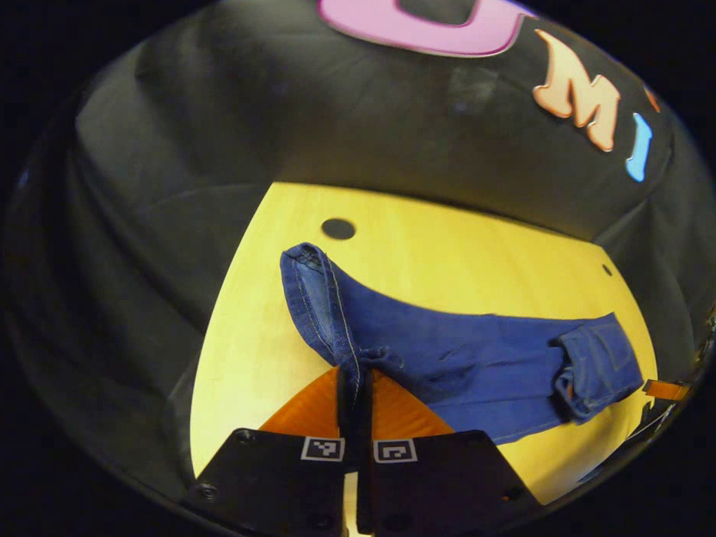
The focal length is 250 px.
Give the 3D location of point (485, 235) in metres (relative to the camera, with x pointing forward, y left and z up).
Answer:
(0.402, -0.232, 0.070)

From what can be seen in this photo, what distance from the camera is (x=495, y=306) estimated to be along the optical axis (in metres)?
0.296

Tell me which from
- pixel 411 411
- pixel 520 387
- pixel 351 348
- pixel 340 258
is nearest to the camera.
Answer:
pixel 411 411

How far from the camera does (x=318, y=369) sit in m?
0.199

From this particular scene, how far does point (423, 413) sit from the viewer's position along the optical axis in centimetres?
8.4

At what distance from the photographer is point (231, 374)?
0.586ft

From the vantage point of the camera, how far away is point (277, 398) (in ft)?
0.566

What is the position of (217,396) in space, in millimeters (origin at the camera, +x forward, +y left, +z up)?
(160, 123, -125)

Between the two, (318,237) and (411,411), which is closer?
(411,411)

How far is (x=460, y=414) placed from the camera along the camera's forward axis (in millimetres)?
175

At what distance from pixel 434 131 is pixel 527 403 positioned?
404mm

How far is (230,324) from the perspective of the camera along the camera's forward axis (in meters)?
0.213

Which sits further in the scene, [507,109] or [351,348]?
[507,109]

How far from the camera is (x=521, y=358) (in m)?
0.221

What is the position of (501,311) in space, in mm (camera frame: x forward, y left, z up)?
(291, -195, -65)

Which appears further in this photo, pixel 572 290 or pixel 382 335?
pixel 572 290

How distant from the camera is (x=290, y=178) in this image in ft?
1.212

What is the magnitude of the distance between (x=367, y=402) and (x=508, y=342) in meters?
0.224

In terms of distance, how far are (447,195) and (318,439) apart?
0.423 m

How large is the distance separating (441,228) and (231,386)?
0.383m

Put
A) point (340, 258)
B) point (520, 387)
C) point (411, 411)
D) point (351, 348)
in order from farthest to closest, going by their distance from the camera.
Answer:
point (340, 258), point (520, 387), point (351, 348), point (411, 411)

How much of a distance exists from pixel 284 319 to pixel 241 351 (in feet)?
0.185

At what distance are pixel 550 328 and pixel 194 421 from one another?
16.81 inches
